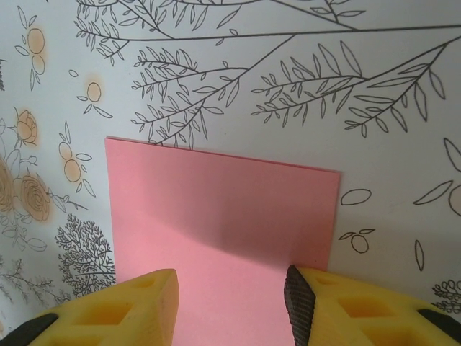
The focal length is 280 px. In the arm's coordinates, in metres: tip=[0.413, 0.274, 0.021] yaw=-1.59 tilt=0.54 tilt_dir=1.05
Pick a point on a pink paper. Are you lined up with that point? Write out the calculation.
Pink paper: at (221, 219)
Going straight down, the gripper lands at: (246, 268)
Error right in the image ≈ -0.009 m
Error up in the image ≈ 0.018 m
Image right, in the arm's axes = (cos(yaw), sin(yaw)) = (cos(-1.59), sin(-1.59)) = (-0.019, -1.000)
Image up, in the arm's axes = (-sin(yaw), cos(yaw)) = (1.000, -0.019)
Move = error right × image right + error up × image up = -0.009 × (-0.019, -1.000) + 0.018 × (1.000, -0.019) = (0.018, 0.009) m
Target = tip + move = (0.413, 0.274) + (0.018, 0.009) = (0.431, 0.283) m
Distance to move = √(0.018² + 0.009²) = 0.02012 m
Lined up (within 0.02 m)? 0.02012 ≥ 0.02, so no
